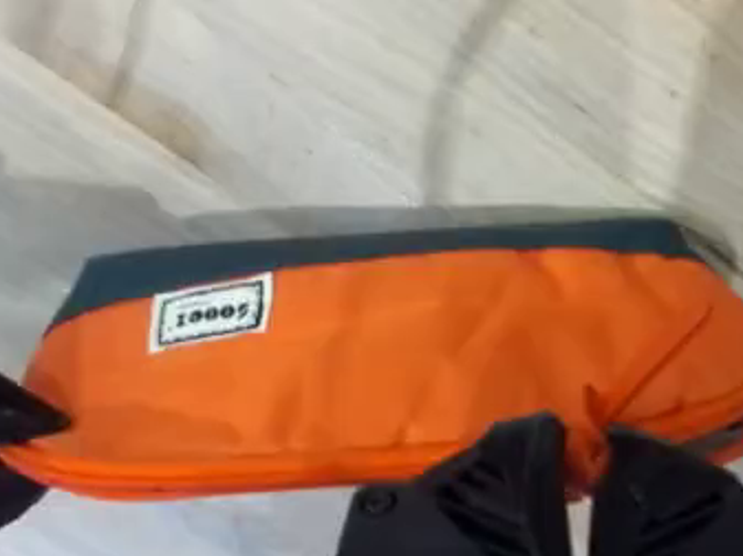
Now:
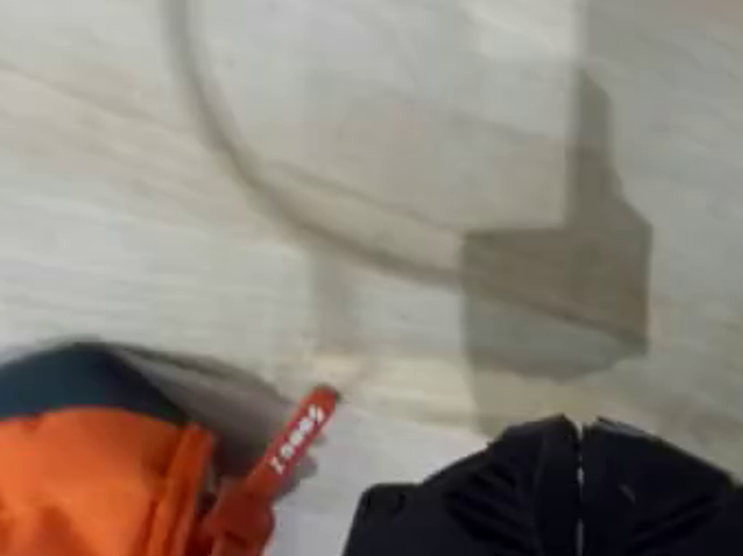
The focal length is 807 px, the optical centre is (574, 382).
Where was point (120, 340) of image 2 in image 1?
[694, 227]
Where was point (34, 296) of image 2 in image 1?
[658, 174]
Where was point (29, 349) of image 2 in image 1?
[623, 211]
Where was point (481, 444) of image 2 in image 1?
out of view
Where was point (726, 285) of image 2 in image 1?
out of view
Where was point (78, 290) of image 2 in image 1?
[693, 180]
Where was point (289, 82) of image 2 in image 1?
out of view
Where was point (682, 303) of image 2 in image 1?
out of view
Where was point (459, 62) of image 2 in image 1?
out of view
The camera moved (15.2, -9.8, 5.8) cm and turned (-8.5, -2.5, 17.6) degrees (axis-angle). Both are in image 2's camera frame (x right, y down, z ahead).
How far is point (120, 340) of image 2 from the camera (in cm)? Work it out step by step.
In image 1: (694, 227)
Lens distortion: small
Corrected for the turn = (694, 227) rotated by (8.5, 2.5, -17.6) degrees = (662, 62)
Shift in x = 662 - 120 = 542 px
Pixels from centre = 662 - 574 = 88 px
Depth = (focal length · move right - pixels from centre · move ahead) / shift = (807 · 15.2 - 88 · 5.8) / 542 = (12266.4 - 510.4) / 542 = 11756 / 542 = 21.7 cm
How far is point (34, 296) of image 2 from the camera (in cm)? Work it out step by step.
In image 1: (658, 174)
Lens distortion: small
Corrected for the turn = (658, 174) rotated by (8.5, 2.5, -17.6) degrees = (609, 18)
Shift in x = 609 - 34 = 575 px
Pixels from centre = 609 - 574 = 35 px
Depth = (focal length · move right - pixels from centre · move ahead) / shift = (807 · 15.2 - 35 · 5.8) / 575 = (12266.4 - 203) / 575 = 12063.4 / 575 = 21.0 cm
